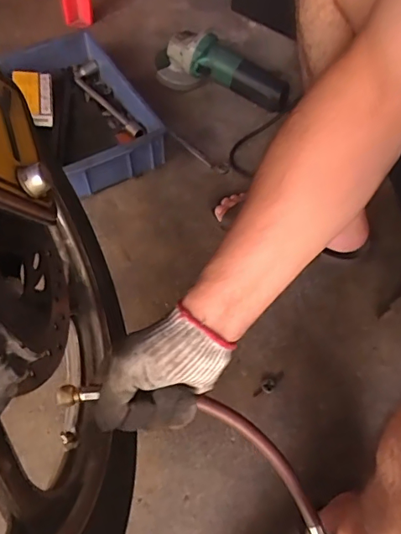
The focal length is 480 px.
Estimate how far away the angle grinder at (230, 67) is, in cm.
96.9
